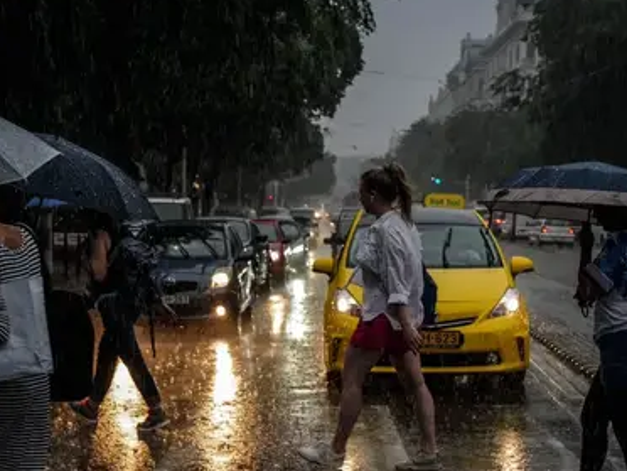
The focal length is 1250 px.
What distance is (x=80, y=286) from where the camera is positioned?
911cm

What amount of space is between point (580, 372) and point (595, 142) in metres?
45.6

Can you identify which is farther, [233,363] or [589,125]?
[589,125]

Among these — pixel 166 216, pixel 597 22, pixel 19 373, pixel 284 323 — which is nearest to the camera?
pixel 19 373

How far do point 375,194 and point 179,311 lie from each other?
9.18 metres

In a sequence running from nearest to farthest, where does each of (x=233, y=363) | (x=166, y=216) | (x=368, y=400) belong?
(x=368, y=400)
(x=233, y=363)
(x=166, y=216)

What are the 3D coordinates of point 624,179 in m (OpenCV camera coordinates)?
(1.47, -0.26, 5.93)

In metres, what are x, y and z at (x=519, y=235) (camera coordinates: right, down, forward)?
(10.61, 0.01, 64.29)

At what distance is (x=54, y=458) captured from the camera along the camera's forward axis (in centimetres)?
784

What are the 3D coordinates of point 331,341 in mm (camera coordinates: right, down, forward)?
(148, 891, 10455)

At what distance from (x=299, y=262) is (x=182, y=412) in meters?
27.9

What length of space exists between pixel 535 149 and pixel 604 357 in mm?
70669

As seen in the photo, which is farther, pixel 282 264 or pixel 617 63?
pixel 617 63

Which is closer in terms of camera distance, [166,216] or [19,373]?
[19,373]

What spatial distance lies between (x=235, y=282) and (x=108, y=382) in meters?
7.68

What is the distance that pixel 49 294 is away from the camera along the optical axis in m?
5.66

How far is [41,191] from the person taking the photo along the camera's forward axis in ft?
21.4

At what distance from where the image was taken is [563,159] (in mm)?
58936

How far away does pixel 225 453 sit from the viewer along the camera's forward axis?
7986mm

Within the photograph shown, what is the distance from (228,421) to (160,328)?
23.7ft

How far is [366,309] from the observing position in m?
7.23

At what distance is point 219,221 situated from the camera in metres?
18.7

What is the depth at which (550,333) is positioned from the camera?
15.5m
